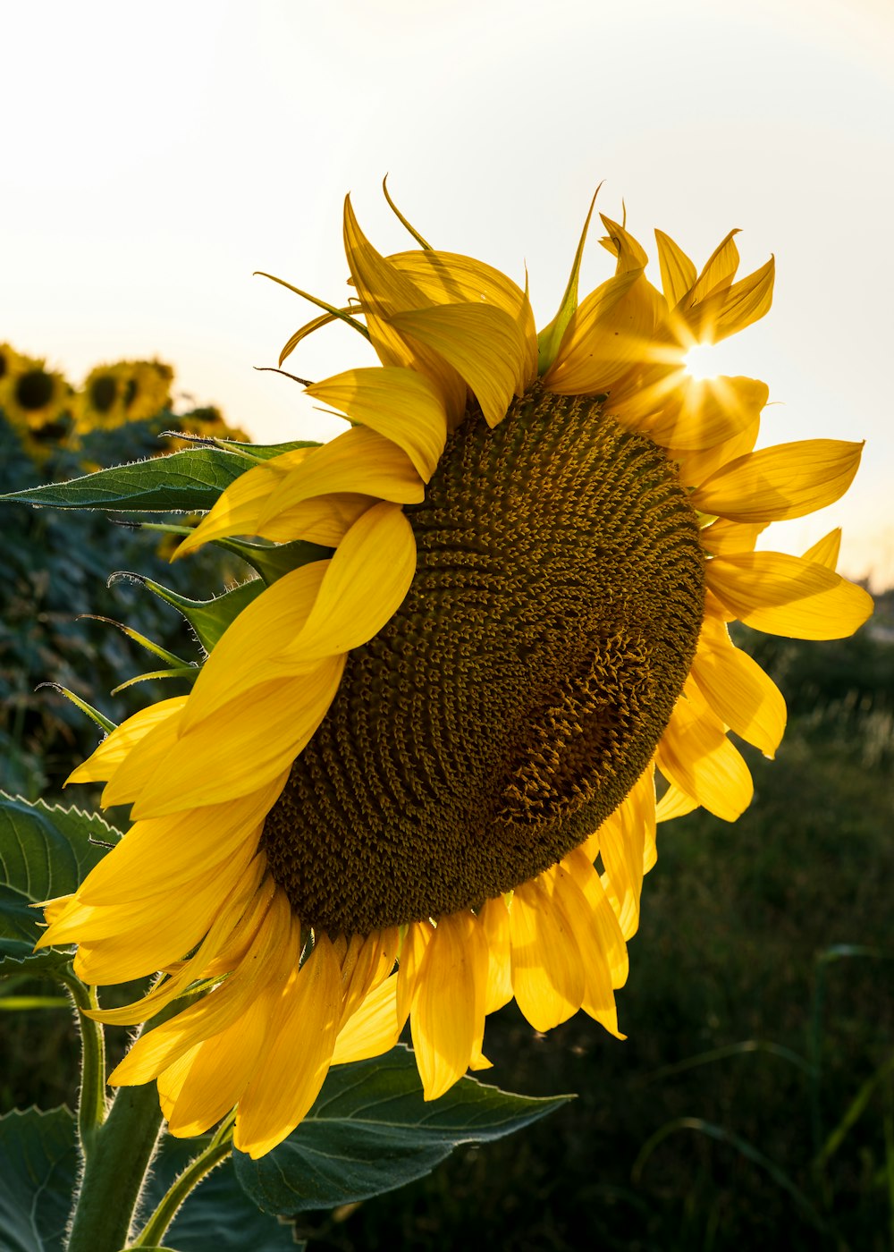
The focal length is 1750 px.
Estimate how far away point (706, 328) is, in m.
0.49
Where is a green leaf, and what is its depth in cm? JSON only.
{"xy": [378, 1133], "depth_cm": 53.1}
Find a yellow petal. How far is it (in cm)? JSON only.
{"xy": [293, 1054], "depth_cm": 50.1}
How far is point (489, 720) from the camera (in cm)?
47.9
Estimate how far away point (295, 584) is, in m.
0.43
